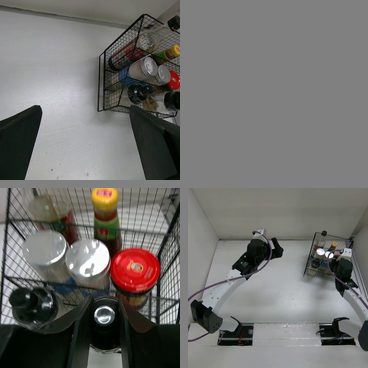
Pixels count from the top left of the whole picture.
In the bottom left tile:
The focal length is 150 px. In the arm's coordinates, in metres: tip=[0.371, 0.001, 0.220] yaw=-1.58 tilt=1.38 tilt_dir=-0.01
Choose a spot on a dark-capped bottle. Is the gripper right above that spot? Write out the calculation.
Dark-capped bottle: pixel (104, 317)
Going straight down, the gripper lands at: (106, 298)
Offset right in the picture ≈ 0.000 m
Offset up in the picture ≈ -0.025 m
Picture right, in the arm's axes = (cos(yaw), sin(yaw)) = (cos(-1.58), sin(-1.58)) = (-0.009, -1.000)
Picture up, in the arm's axes = (-sin(yaw), cos(yaw)) = (1.000, -0.009)
Move = offset right × picture right + offset up × picture up = 0.000 × (-0.009, -1.000) + (-0.025) × (1.000, -0.009) = (-0.025, 0.000) m
Goal = tip + move = (0.371, 0.001) + (-0.025, 0.000) = (0.346, 0.001) m
Length of the move = √((-0.025)² + 0.000²) = 0.025 m
Lined up (within 0.02 m)? 0.025 ≥ 0.02, so no
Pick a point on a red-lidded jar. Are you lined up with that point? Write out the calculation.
Red-lidded jar: pixel (135, 269)
Going straight down, the gripper lands at: (106, 298)
Offset right in the picture ≈ 0.035 m
Offset up in the picture ≈ 0.045 m
Picture right, in the arm's axes = (cos(yaw), sin(yaw)) = (cos(-1.58), sin(-1.58)) = (-0.009, -1.000)
Picture up, in the arm's axes = (-sin(yaw), cos(yaw)) = (1.000, -0.009)
Move = offset right × picture right + offset up × picture up = 0.035 × (-0.009, -1.000) + 0.045 × (1.000, -0.009) = (0.045, -0.035) m
Goal = tip + move = (0.371, 0.001) + (0.045, -0.035) = (0.416, -0.034) m
Length of the move = √(0.045² + (-0.035)²) = 0.057 m
Lined up (within 0.02 m)? 0.057 ≥ 0.02, so no
